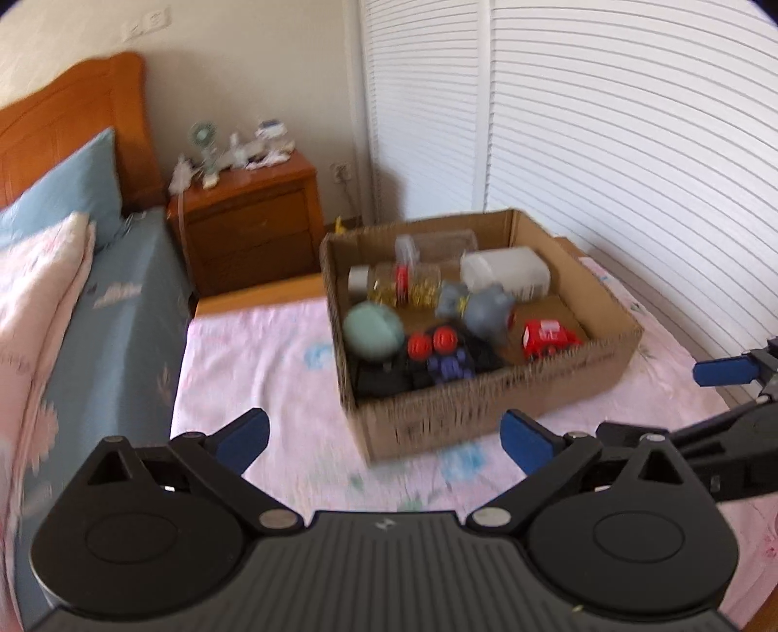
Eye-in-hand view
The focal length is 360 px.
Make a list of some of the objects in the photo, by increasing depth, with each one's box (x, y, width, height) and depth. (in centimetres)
cardboard box: [321, 210, 321, 252]; 23.6 cm
red toy car: [523, 319, 58, 42]; 29.5 cm
light green round object: [343, 302, 62, 60]; 30.5 cm
gray plush toy: [435, 281, 81, 65]; 31.0 cm
white plastic bottle: [460, 246, 90, 56]; 34.9 cm
clear plastic container: [348, 263, 93, 46]; 35.0 cm
pink blanket: [171, 259, 607, 366]; 35.5 cm
clear plastic container: [395, 229, 83, 37]; 39.4 cm
small green fan: [189, 122, 28, 53]; 95.9 cm
wooden nightstand: [167, 151, 157, 145]; 105.2 cm
clear plastic bottle: [230, 132, 18, 37]; 105.6 cm

